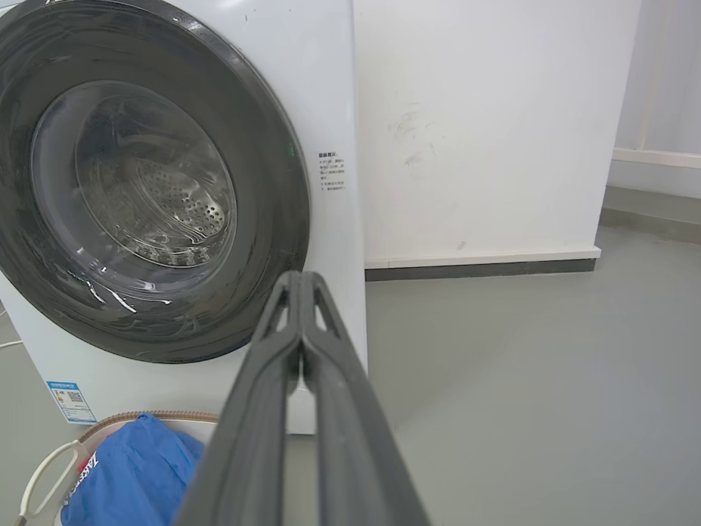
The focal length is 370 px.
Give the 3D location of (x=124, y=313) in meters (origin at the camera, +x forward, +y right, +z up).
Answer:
(0.514, -0.337, -0.076)

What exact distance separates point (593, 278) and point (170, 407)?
1132mm

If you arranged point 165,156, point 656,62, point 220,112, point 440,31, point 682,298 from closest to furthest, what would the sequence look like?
point 220,112 → point 165,156 → point 440,31 → point 682,298 → point 656,62

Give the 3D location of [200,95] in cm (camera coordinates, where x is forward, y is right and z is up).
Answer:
(37.8, -16.0, 17.9)

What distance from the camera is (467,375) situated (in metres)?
0.827

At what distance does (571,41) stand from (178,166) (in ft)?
3.025

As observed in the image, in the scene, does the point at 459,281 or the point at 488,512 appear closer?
the point at 488,512

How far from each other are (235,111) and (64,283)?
0.377m

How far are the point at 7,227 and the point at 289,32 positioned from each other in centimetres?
46.5

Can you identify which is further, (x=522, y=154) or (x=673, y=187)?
(x=673, y=187)

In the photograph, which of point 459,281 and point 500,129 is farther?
point 459,281

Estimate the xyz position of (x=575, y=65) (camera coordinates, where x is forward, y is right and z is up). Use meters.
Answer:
(0.926, 0.515, 0.457)

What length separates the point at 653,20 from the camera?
4.143 ft

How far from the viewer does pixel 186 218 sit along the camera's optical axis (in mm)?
514

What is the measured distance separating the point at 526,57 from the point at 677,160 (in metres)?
0.894

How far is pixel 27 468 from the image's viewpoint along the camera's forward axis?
0.615 meters

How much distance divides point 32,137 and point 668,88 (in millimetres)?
1784

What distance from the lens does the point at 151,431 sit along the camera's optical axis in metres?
0.516

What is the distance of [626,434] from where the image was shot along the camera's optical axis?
682mm

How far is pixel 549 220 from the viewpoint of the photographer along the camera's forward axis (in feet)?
3.627

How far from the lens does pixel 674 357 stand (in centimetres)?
84.1

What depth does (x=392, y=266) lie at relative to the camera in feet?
3.812

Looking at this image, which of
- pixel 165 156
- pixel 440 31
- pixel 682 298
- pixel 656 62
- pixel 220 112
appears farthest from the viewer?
pixel 656 62
